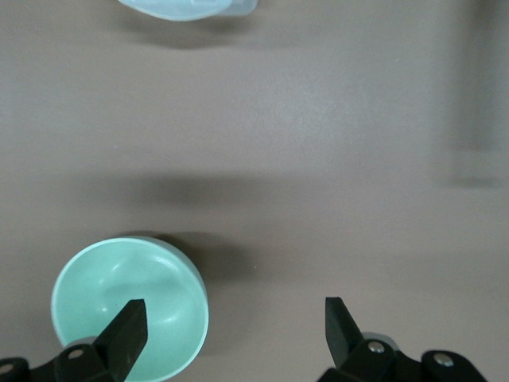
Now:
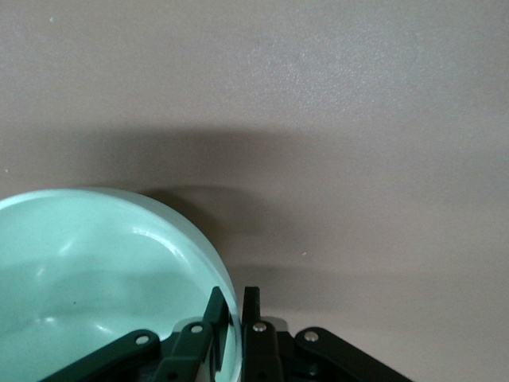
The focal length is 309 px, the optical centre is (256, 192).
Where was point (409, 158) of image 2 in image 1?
[303, 211]
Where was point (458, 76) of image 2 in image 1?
[323, 167]
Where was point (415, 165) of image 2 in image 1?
[307, 214]
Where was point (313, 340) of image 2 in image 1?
on the gripper
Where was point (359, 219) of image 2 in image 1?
[280, 246]
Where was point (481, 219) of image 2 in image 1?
[349, 242]
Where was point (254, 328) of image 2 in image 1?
on the gripper
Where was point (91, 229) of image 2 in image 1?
[127, 259]
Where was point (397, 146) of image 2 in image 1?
[296, 205]
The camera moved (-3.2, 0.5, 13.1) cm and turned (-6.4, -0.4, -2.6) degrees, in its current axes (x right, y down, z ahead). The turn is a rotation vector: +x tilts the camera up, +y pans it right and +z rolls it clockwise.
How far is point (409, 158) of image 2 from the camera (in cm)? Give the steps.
Match in image 1: (303, 211)
Lens distortion: small
Without the rotation = (303, 211) rotated by (6.4, 0.4, 2.6) degrees = (305, 179)
Disparity in x = 305 − 409 = -104 px
Pixels from centre = 305 − 256 = 49 px
Depth = (focal length × move right − pixels from centre × move ahead) ÷ disparity = (309 × (-3.2) − 49 × 13.1) ÷ (-104) = (-988.8 − 641.9) ÷ (-104) = -1630.7 ÷ (-104) = 15.7 cm
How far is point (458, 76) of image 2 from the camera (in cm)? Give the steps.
Match in image 1: (323, 167)
Lens distortion: small
Without the rotation = (323, 167) rotated by (6.4, 0.4, 2.6) degrees = (328, 135)
Disparity in x = 328 − 458 = -130 px
Pixels from centre = 328 − 256 = 72 px
Depth = (focal length × move right − pixels from centre × move ahead) ÷ disparity = (309 × (-3.2) − 72 × 13.1) ÷ (-130) = (-988.8 − 943.2) ÷ (-130) = -1932 ÷ (-130) = 14.9 cm
